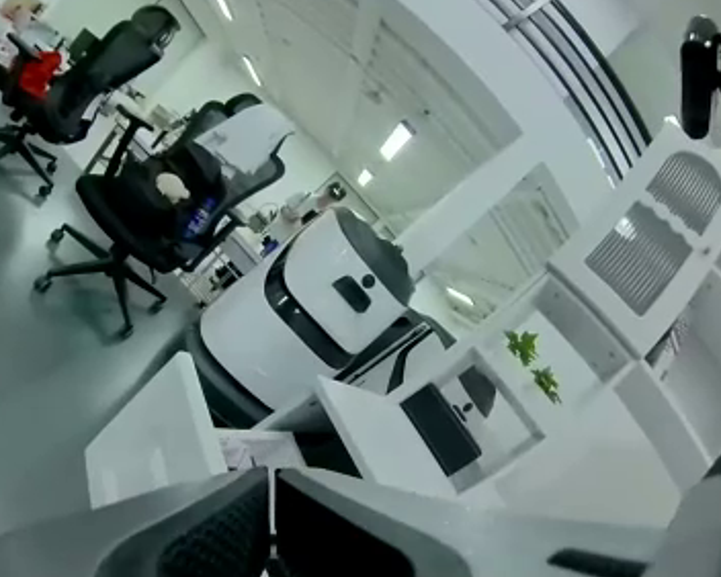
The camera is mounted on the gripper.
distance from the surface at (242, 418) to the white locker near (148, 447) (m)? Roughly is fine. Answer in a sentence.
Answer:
The surface at (242, 418) and the white locker near (148, 447) sit about 0.98m from each other.
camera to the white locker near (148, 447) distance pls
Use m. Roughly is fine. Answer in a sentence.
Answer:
The depth at the white locker near (148, 447) is 0.20m.
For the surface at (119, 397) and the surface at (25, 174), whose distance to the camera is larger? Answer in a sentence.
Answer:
Of the pair the surface at (119, 397) and the surface at (25, 174), the one farther out is the surface at (25, 174).
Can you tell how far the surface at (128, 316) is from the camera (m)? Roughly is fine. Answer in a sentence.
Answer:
Along the camera's viewing axis, the surface at (128, 316) is 0.99m out.
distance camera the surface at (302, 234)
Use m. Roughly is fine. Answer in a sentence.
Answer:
The camera sees the surface at (302, 234) at a depth of 1.22m.
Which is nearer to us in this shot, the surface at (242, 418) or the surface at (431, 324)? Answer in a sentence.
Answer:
Between the surface at (431, 324) and the surface at (242, 418), the nearer to the camera turns out to be the surface at (242, 418).
